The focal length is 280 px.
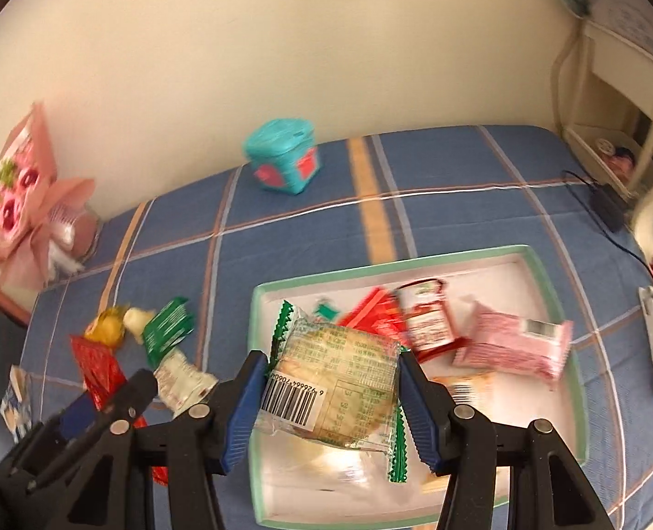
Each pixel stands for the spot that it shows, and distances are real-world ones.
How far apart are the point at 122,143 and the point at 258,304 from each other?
46.0 centimetres

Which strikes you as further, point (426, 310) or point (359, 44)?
point (359, 44)

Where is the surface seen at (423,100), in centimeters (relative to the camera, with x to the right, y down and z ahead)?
(16.5, -28.7, 41.1)

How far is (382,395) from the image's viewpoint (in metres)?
0.10

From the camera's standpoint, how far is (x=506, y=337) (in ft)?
0.64

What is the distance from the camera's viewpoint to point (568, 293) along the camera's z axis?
9.08 inches

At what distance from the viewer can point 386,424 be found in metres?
0.10

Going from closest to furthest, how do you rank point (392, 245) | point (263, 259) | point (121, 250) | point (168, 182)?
point (392, 245) → point (263, 259) → point (121, 250) → point (168, 182)

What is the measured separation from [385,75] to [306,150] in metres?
0.20

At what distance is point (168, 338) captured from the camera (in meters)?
0.28

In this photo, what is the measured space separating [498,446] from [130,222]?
61.5cm

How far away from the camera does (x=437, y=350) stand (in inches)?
8.35

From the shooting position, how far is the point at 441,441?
0.208 ft

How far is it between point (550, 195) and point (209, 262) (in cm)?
48.8

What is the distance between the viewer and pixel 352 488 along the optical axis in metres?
0.18

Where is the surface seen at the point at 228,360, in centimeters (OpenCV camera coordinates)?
(-10.4, 9.9, 27.3)

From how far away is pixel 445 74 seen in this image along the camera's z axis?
370mm

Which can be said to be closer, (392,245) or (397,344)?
(397,344)

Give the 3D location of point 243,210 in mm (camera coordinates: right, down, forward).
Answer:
(-119, -79, 391)

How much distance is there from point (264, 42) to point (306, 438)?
477mm

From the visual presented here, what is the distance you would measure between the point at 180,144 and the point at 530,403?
63.6 cm

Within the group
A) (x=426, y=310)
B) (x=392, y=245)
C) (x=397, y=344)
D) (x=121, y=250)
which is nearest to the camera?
(x=397, y=344)
